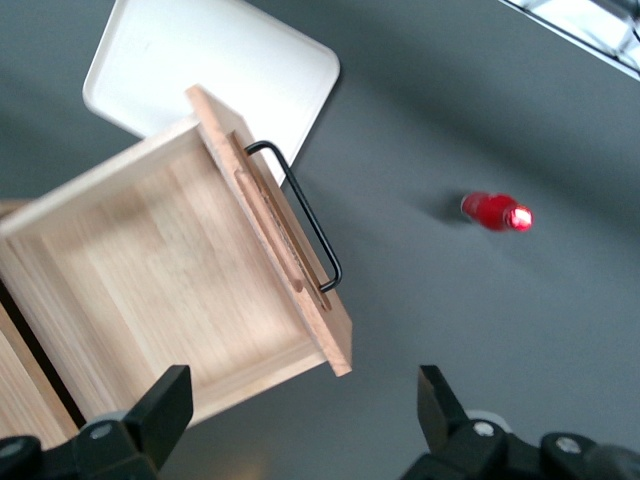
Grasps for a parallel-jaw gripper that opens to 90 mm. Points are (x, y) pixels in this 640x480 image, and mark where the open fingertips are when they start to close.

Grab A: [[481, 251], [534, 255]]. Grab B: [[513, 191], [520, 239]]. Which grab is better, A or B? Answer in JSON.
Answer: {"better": "B", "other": "misses"}

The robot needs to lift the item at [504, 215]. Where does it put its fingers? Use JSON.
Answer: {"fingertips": [[492, 234], [528, 196]]}

